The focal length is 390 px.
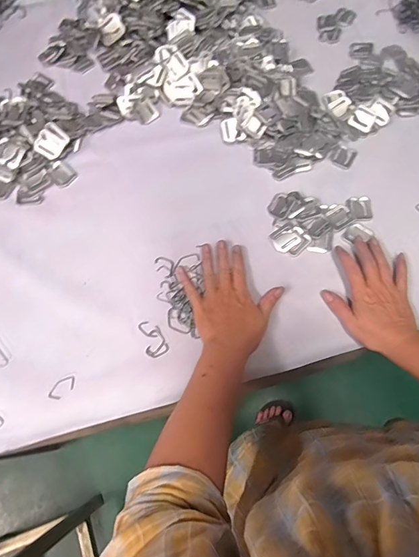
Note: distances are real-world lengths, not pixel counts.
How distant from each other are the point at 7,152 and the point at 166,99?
26.1 centimetres

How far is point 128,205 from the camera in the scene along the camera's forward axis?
59.9 centimetres

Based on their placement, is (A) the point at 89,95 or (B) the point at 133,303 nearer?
(B) the point at 133,303

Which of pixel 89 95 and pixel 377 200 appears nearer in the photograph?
pixel 377 200

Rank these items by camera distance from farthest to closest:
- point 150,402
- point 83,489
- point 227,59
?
point 83,489 > point 227,59 > point 150,402

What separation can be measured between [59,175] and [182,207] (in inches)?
7.92

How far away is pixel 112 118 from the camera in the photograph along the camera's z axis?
641 mm

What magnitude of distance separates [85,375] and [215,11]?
61.7cm

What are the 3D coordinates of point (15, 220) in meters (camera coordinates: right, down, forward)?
(-0.287, -0.087, 0.596)

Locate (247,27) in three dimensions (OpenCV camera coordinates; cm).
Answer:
(6.7, -43.4, 66.5)

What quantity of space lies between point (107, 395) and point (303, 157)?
1.453ft

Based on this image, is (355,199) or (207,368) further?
(355,199)

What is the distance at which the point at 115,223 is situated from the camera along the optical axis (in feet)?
1.932

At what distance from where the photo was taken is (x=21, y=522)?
3.853ft

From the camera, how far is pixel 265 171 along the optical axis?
60.0 centimetres

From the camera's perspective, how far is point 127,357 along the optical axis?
52.3 cm

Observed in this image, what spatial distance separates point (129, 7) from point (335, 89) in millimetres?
375

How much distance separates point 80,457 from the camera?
3.978 feet

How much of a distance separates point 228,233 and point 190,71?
0.933 ft

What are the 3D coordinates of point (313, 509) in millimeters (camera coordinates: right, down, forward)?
(62, 138, 230)

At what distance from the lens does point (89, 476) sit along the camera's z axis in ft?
3.939

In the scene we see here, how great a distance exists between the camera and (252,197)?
589 mm

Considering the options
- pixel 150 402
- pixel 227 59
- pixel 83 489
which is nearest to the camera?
pixel 150 402
